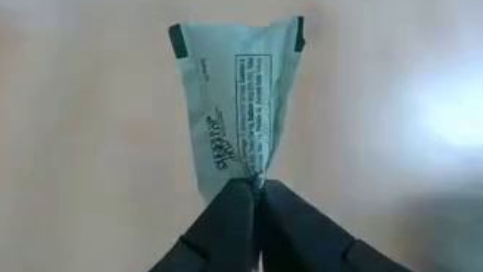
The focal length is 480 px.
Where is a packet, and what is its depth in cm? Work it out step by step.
Pixel: (237, 59)
Edge pixels: (236, 25), (245, 177)
Size in the image = √((245 - 236)² + (177 - 25)²) = 152 px
Real size ≈ 3.4 cm
Depth = focal length · real size / size in the image = 480 · 3.4 / 152 = 10.7 cm
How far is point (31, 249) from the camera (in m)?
0.168
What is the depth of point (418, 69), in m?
0.300
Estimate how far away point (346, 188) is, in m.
0.237
